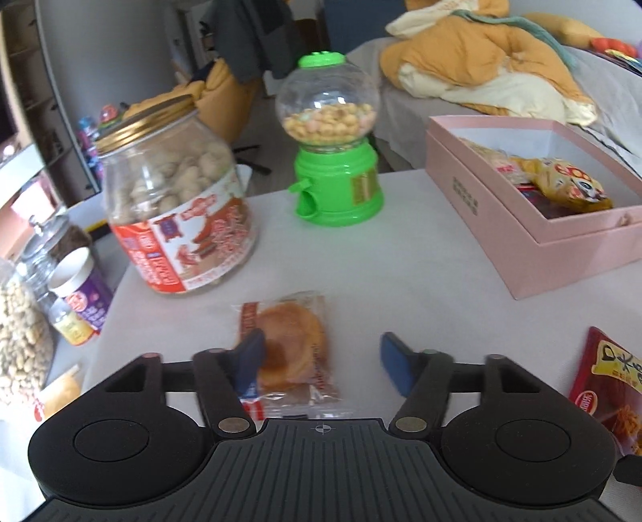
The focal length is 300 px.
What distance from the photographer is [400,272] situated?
0.215m

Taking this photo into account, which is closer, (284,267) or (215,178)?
(215,178)

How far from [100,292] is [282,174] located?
134.4cm

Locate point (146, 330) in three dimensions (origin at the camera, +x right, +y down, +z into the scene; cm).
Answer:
(-13.9, 5.2, 20.6)

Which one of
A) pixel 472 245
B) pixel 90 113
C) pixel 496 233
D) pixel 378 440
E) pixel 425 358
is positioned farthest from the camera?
pixel 90 113

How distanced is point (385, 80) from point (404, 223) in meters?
1.033

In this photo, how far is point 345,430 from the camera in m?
0.060

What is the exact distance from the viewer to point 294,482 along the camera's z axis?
0.045 m

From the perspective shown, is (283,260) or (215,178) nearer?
(215,178)

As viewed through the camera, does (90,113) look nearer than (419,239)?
No

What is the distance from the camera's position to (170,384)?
0.248 ft

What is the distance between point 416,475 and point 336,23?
1529 millimetres

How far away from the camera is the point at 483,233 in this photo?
0.695 ft

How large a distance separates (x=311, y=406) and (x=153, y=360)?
0.079 m

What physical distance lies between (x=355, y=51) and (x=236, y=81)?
1.842ft

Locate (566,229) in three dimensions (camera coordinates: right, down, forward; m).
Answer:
(0.152, -0.022, 0.139)

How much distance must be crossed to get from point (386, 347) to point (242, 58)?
4.126 ft

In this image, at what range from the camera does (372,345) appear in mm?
175

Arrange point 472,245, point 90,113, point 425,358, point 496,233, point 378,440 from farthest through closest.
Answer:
1. point 90,113
2. point 472,245
3. point 496,233
4. point 425,358
5. point 378,440

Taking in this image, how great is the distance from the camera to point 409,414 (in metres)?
0.064

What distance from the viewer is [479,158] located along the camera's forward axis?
19.5cm

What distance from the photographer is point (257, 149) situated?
6.255 feet

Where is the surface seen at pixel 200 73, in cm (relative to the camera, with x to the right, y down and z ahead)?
(-58.9, -93.4, 115.8)
